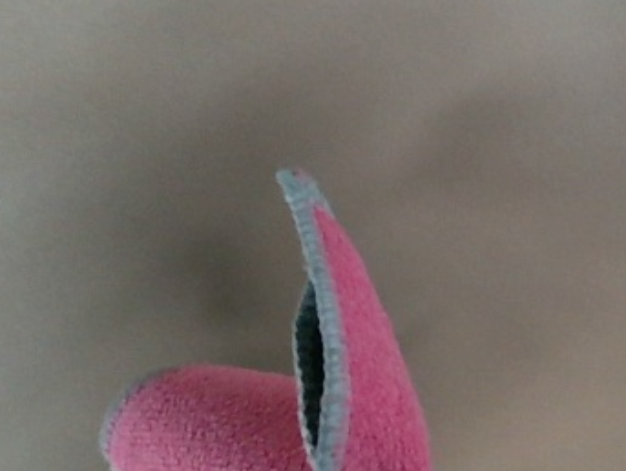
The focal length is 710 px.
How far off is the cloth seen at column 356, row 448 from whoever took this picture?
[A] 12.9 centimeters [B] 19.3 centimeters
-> A
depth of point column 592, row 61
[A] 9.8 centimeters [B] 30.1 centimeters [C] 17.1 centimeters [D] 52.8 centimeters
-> B
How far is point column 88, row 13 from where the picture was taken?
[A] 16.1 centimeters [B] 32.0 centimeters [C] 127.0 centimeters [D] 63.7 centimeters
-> B
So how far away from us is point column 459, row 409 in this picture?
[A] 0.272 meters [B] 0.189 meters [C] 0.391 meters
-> C
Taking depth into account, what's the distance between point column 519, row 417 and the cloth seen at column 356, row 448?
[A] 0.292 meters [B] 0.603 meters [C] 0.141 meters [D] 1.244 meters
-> A
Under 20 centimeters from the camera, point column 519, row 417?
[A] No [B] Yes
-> A
